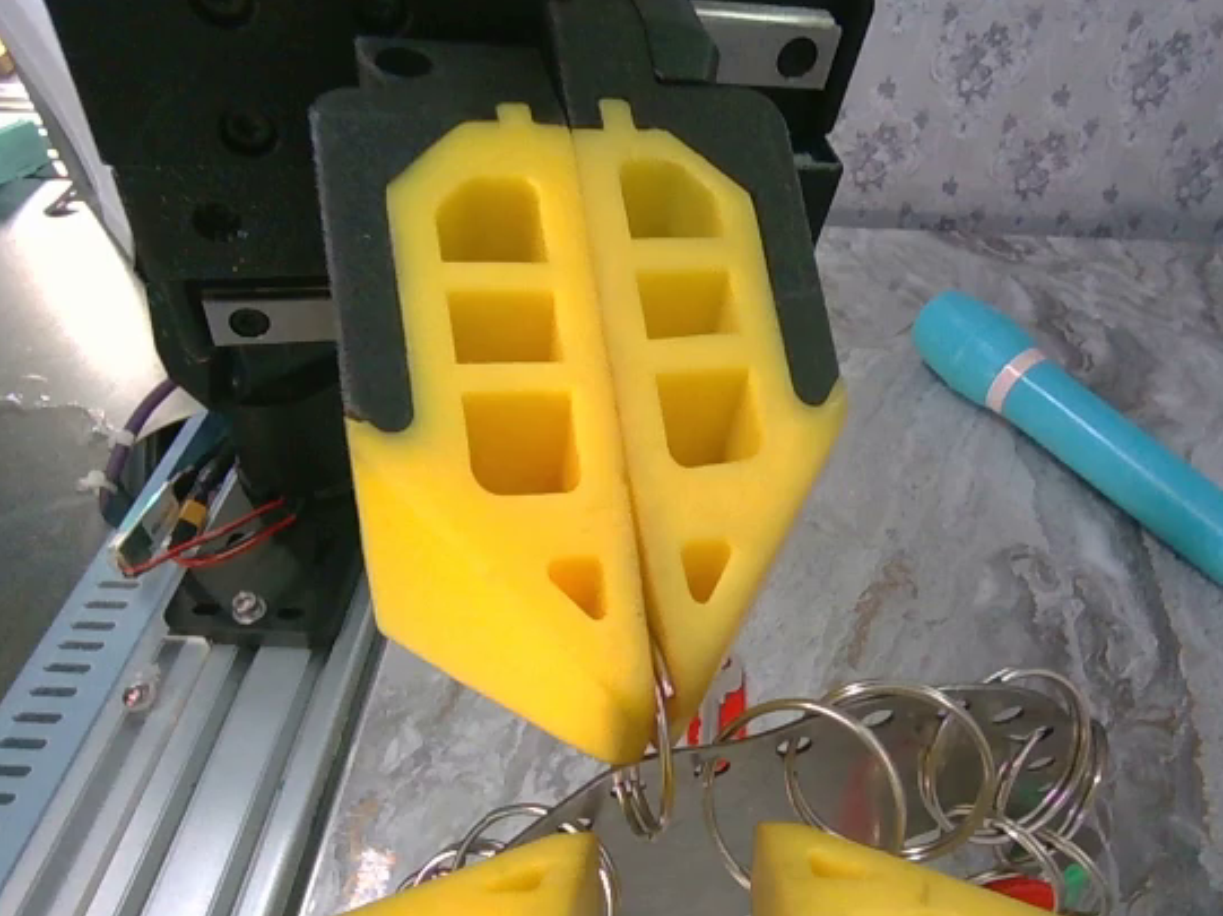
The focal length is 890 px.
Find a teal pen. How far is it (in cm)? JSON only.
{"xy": [975, 349], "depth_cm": 45.0}
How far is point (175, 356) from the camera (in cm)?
32.9
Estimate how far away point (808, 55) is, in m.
0.126
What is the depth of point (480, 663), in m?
0.090
